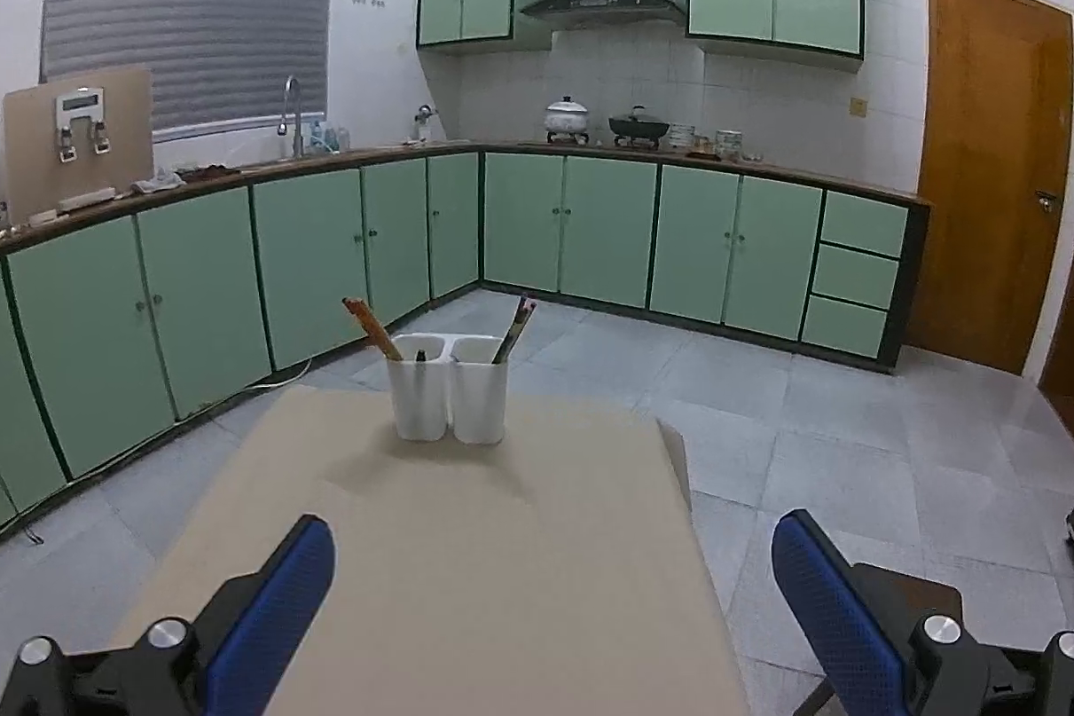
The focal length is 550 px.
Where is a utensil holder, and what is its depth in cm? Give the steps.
Position in the image: (475, 382)
Edge pixels: (479, 336), (479, 444)
Apparent size = 444 - 336 = 108 px
Actual size: about 13.8 cm
Distance from the camera = focal length * actual size / apparent size = 550 * 13.8 / 108 = 70.3 cm
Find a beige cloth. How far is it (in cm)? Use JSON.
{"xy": [510, 682], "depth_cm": 38.4}
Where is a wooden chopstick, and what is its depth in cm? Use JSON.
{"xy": [367, 318], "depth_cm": 58.0}
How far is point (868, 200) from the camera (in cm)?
191.0
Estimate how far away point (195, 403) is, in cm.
152.5
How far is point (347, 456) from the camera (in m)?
0.656
